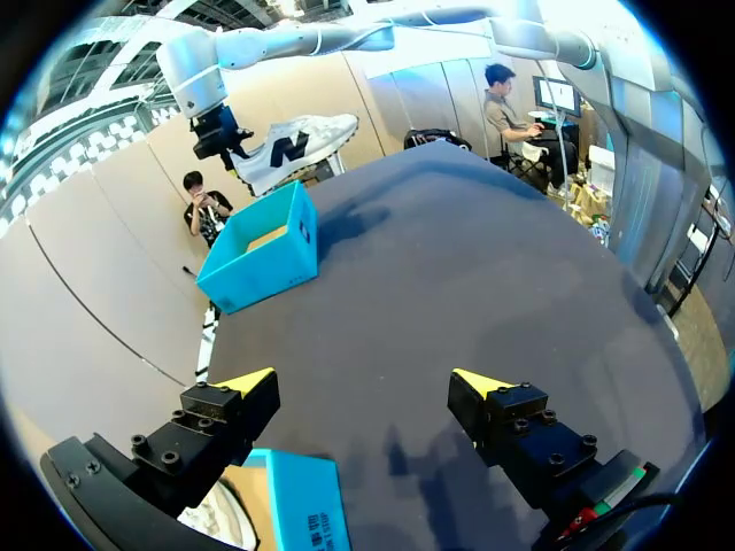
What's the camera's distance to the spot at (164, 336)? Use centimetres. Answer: 129.1
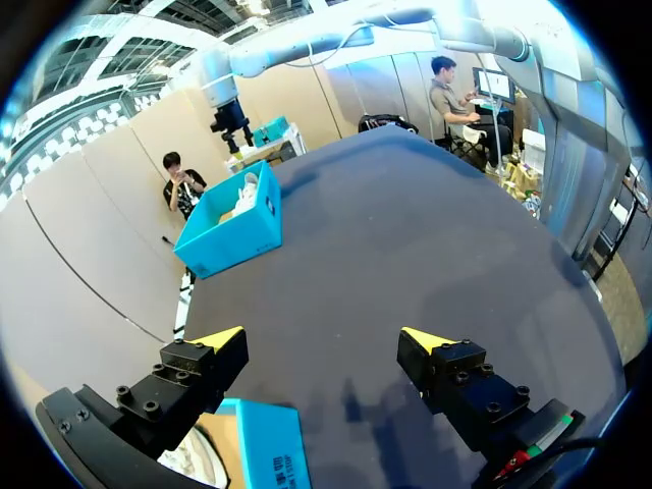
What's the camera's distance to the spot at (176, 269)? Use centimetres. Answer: 187.4
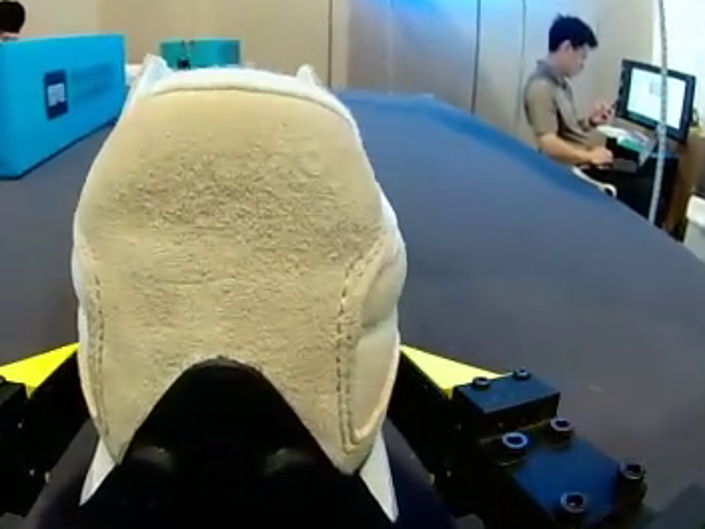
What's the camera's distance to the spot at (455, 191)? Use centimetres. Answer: 38.6
